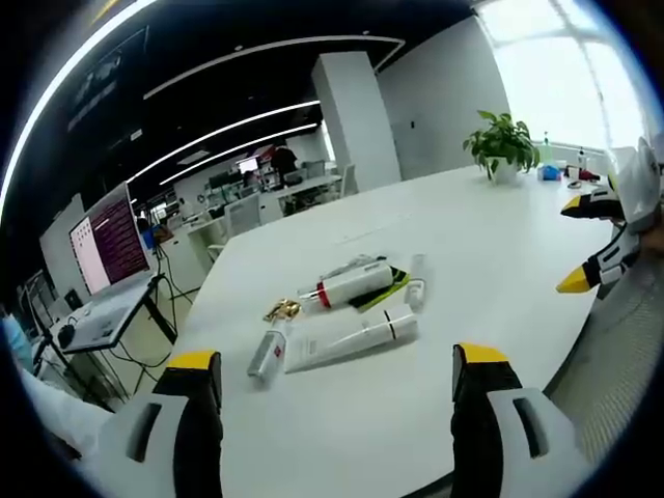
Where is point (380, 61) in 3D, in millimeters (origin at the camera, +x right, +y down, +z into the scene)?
(713, -3042, 2568)

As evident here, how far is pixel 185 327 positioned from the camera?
0.413 m

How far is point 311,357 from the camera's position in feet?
0.899

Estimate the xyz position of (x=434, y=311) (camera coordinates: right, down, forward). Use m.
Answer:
(0.144, 0.094, 0.292)

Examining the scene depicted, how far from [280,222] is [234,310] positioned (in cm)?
72.6

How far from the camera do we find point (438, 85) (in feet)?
6.556

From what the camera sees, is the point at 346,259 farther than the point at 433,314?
Yes

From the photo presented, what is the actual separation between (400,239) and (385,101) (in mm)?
3455

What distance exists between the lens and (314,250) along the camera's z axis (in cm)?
63.0

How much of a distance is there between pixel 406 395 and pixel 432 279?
0.221 meters

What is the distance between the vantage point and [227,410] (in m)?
0.207

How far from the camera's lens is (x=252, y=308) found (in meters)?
0.428

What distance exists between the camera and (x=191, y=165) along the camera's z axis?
15.203 feet

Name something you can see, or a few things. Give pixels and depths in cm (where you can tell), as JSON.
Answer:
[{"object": "red band", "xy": [323, 295]}, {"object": "slim bottle", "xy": [267, 355], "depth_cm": 27.4}, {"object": "white tube", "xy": [353, 334], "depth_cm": 26.5}, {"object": "potted plant", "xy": [502, 145], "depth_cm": 66.8}]

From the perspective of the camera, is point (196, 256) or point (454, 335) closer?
point (454, 335)

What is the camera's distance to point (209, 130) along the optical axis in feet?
12.820

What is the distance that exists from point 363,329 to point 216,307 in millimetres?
388

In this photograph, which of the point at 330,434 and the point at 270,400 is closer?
the point at 330,434
